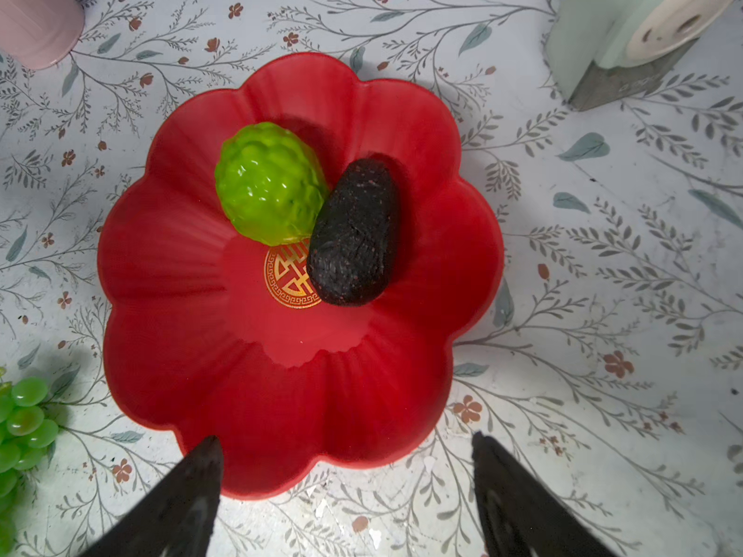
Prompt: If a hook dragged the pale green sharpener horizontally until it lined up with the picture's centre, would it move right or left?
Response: Left.

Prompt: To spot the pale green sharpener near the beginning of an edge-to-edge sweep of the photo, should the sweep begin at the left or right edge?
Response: Right.

